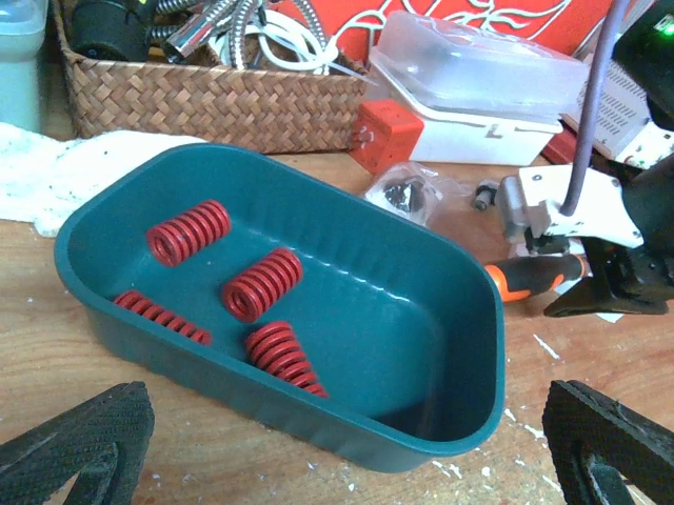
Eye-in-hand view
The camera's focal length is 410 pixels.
1. Can you tell how far the white cloth at [63, 168] is from the camera?
(A) 11.2 in
(B) 6.6 in
(A)
2. Can you tell how far pixel [214, 269] is from the camera?
(A) 1.9 in
(B) 3.5 in
(C) 11.5 in
(D) 6.4 in
(C)
3. Can you tell how far pixel [538, 428] is from the camera?
(A) 5.9 in
(B) 11.3 in
(B)
4. Can you tell how far the tray at [442, 368] is from the camera?
(A) 11.3 in
(B) 5.5 in
(A)
5. Can you tell how far the orange cube at [388, 135] is from the camera?
(A) 45.9 in
(B) 10.2 in
(C) 16.9 in
(D) 27.8 in
(C)
6. Can you tell how far pixel [135, 330] is from the camera?
(A) 7.3 in
(B) 3.8 in
(C) 1.1 in
(D) 2.0 in
(A)
7. Please estimate how far the wicker basket at [210, 99] lies from the tray at [442, 368].
(A) 16.8 in
(B) 25.5 in
(C) 11.0 in
(C)
